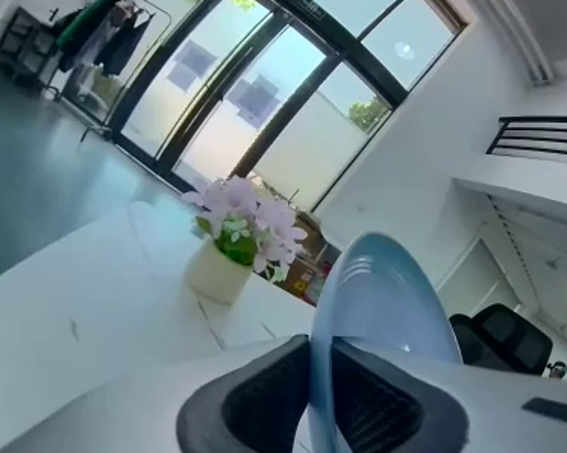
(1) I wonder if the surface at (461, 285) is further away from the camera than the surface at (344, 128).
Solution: yes
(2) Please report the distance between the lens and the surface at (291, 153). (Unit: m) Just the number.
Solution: 2.54
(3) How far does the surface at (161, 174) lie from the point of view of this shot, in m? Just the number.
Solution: 2.46
